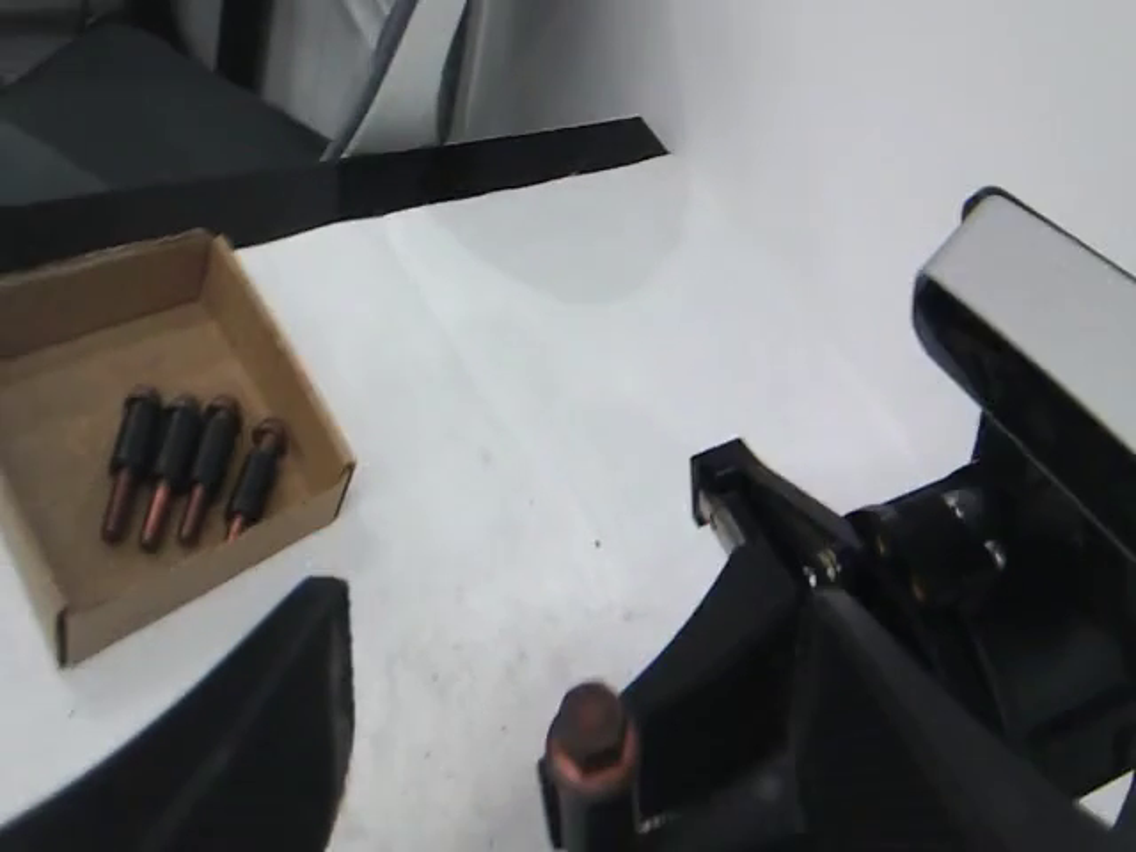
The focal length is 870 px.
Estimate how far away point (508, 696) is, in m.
0.090
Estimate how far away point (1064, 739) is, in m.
0.192
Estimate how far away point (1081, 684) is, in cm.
19.3
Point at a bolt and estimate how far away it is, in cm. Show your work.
Pixel: (132, 457)
Opposite edges: (110, 543), (149, 388)
Apparent size = sqrt((149 - 110)**2 + (543 - 388)**2) = 160 px
True size ~ 7.7 cm
Depth = focal length * true size / apparent size = 870 * 7.7 / 160 = 41.9 cm
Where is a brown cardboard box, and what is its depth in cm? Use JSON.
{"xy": [167, 315], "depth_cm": 48.0}
